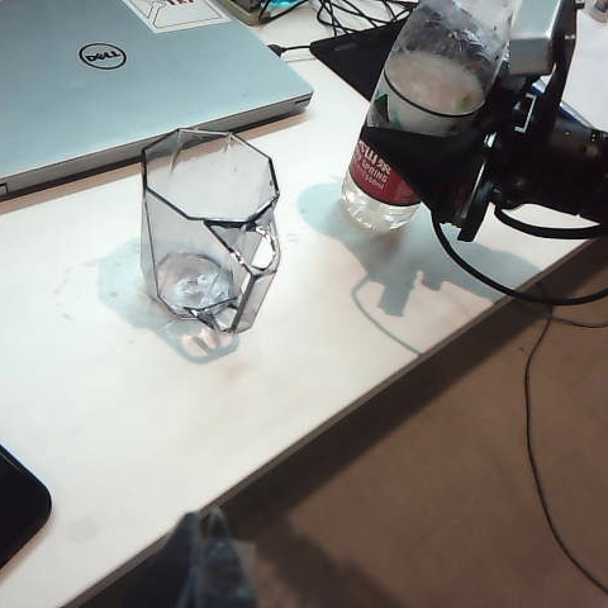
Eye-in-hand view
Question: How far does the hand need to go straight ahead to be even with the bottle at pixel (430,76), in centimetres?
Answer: 32.3 centimetres

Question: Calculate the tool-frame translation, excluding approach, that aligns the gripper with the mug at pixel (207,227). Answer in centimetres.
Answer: left: 2.0 centimetres, down: 3.1 centimetres

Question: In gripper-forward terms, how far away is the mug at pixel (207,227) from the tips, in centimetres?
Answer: 22.0 centimetres

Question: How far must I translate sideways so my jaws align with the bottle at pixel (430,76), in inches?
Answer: right: 4.5 inches

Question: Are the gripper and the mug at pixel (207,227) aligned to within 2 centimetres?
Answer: no

